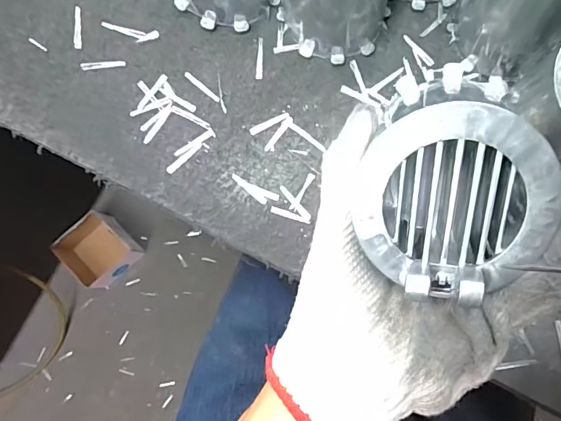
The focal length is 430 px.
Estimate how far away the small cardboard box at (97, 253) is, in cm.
105.4
